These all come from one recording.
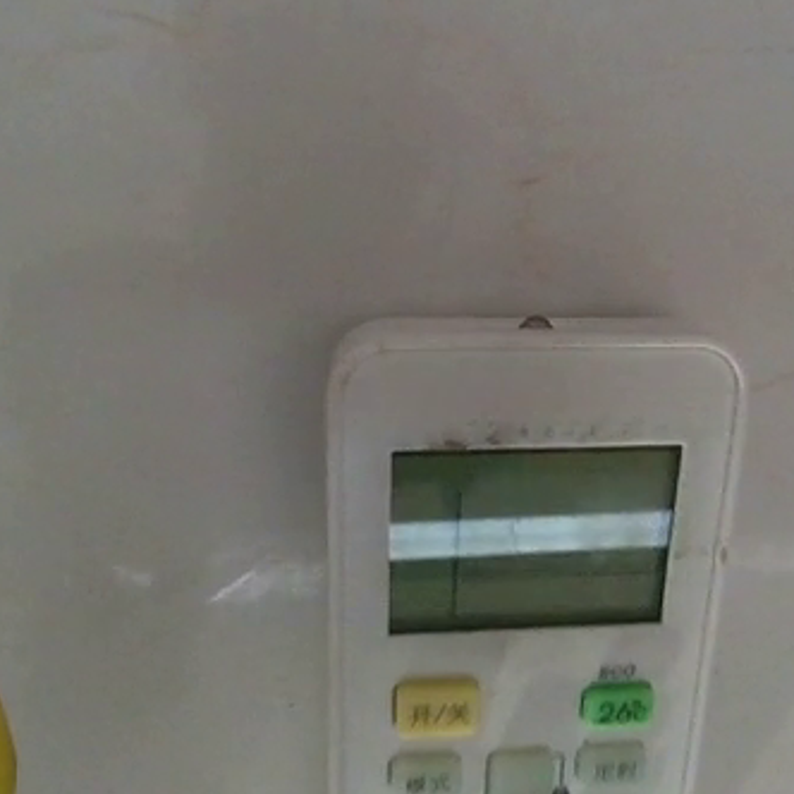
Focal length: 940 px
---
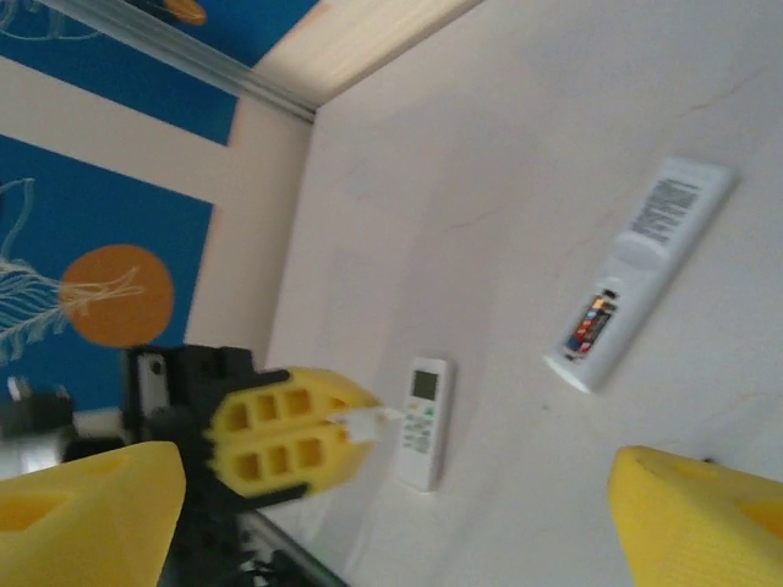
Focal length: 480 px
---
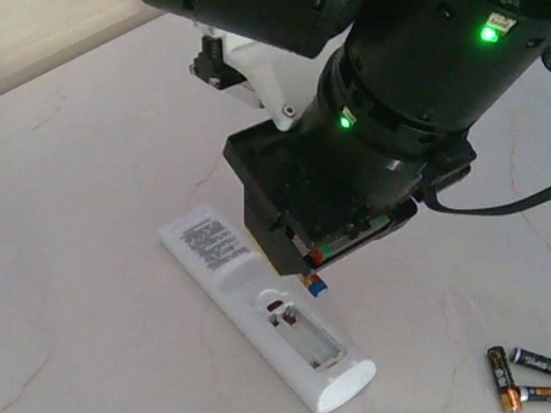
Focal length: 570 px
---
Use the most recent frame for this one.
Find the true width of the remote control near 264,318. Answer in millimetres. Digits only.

46

